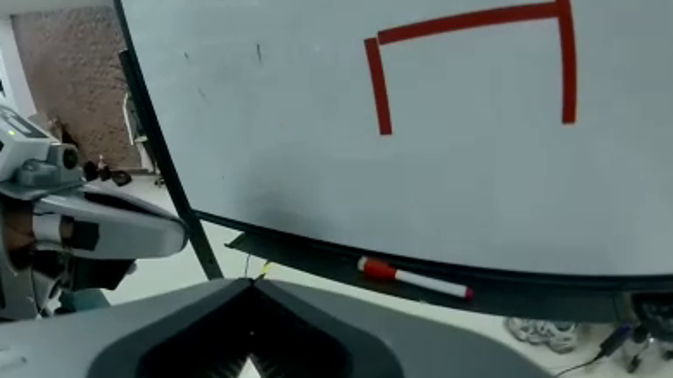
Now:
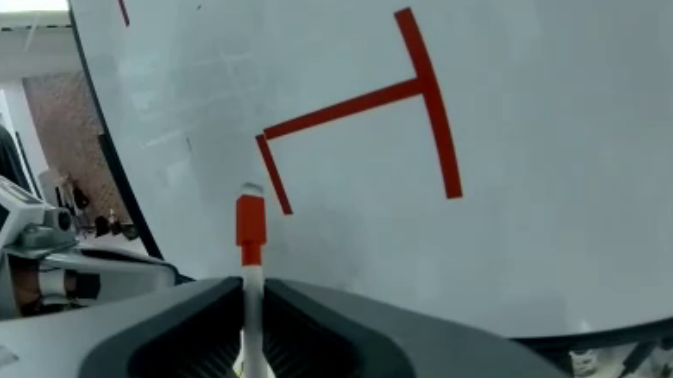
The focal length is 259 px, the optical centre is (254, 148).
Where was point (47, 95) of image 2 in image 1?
[37, 35]
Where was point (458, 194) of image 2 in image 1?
[571, 119]
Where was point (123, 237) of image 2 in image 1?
[115, 183]
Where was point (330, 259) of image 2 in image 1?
[421, 184]
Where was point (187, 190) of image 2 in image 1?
[242, 110]
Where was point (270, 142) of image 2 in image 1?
[382, 47]
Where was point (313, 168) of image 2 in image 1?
[423, 80]
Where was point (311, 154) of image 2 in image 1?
[425, 65]
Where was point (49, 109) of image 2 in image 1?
[38, 50]
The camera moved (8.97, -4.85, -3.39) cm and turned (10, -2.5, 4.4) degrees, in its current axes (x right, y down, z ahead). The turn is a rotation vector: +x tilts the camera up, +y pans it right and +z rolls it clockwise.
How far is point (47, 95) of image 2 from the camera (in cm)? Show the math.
Same point in image 1: (37, 35)
Lens distortion: too large to triangulate
Estimated depth ≈ 420.7 cm
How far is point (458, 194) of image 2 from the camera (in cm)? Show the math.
Same point in image 1: (571, 119)
Lens distortion: too large to triangulate
Estimated depth ≈ 14.3 cm
